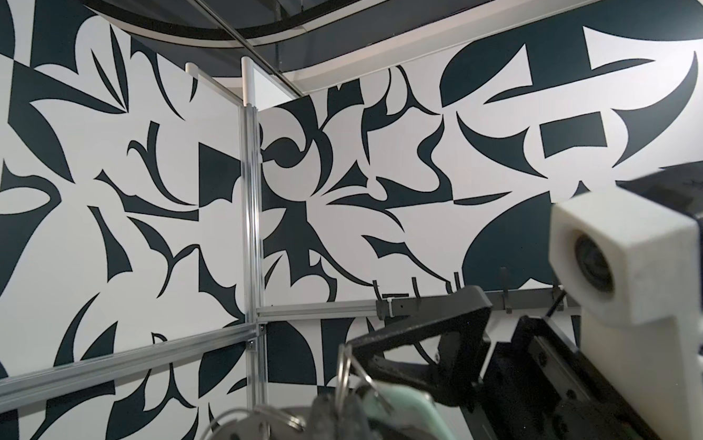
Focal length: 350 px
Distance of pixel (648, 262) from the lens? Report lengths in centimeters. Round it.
10 cm.
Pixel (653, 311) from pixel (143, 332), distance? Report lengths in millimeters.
659 mm.
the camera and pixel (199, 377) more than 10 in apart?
Yes.
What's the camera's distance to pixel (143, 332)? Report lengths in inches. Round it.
23 in.
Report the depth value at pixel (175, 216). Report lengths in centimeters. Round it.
66 cm.
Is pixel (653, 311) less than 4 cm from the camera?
No.
